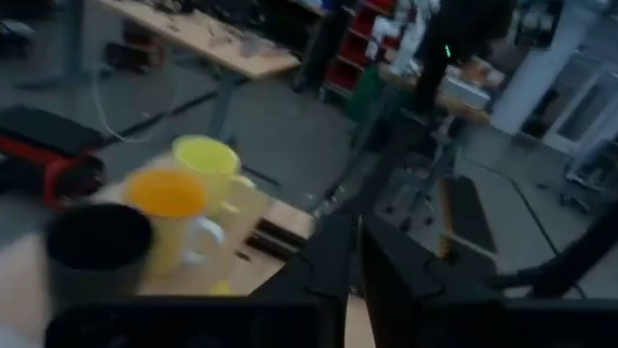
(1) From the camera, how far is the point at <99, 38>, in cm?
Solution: 315.5 cm
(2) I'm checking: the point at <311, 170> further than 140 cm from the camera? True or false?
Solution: true
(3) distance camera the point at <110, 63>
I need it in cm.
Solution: 304.1 cm
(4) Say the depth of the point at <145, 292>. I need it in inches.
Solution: 14.9 in
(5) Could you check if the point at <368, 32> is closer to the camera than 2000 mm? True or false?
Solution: false
